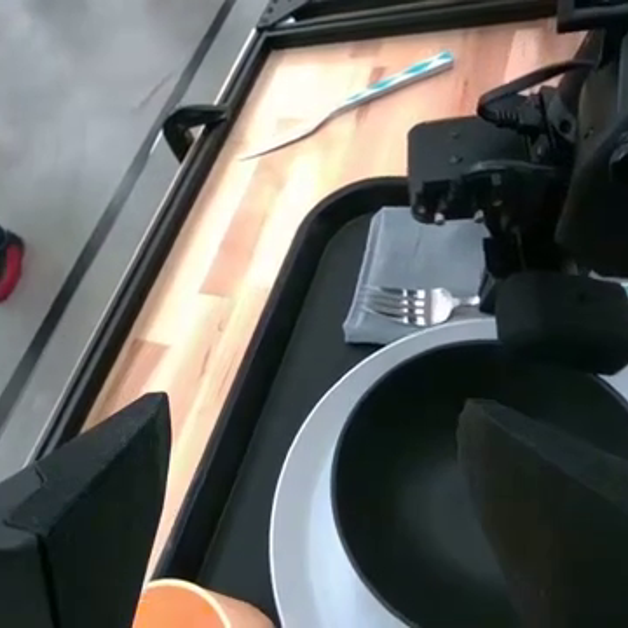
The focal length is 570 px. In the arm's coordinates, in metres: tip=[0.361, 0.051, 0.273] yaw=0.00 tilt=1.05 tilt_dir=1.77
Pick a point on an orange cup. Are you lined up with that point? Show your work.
Orange cup: at (175, 593)
Going straight down, the gripper lands: below the picture
Offset right in the picture ~ -0.126 m
Offset up in the picture ~ 0.017 m
Picture right, in the arm's axes = (cos(yaw), sin(yaw)) = (cos(0.00), sin(0.00)) = (1.000, 0.000)
Picture up, in the arm's axes = (-sin(yaw), cos(yaw)) = (0.000, 1.000)
Move = offset right * picture right + offset up * picture up = -0.126 * (1.000, 0.000) + 0.017 * (0.000, 1.000) = (-0.126, 0.017) m
Goal = tip + move = (0.361, 0.051) + (-0.126, 0.017) = (0.235, 0.068) m
Length of the move = sqrt((-0.126)**2 + 0.017**2) = 0.127 m
Lined up (within 0.02 m)? 0.127 >= 0.02, so no
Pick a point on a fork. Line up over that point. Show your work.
Fork: at (416, 306)
Going straight down, the gripper lands: below the picture
Offset right in the picture ~ 0.024 m
Offset up in the picture ~ 0.211 m
Picture right, in the arm's axes = (cos(yaw), sin(yaw)) = (cos(0.00), sin(0.00)) = (1.000, 0.000)
Picture up, in the arm's axes = (-sin(yaw), cos(yaw)) = (0.000, 1.000)
Move = offset right * picture right + offset up * picture up = 0.024 * (1.000, 0.000) + 0.211 * (0.000, 1.000) = (0.024, 0.211) m
Goal = tip + move = (0.361, 0.051) + (0.024, 0.211) = (0.385, 0.262) m
Length of the move = sqrt(0.024**2 + 0.211**2) = 0.212 m
Lined up to begin with (within 0.02 m)? 0.212 >= 0.02, so no
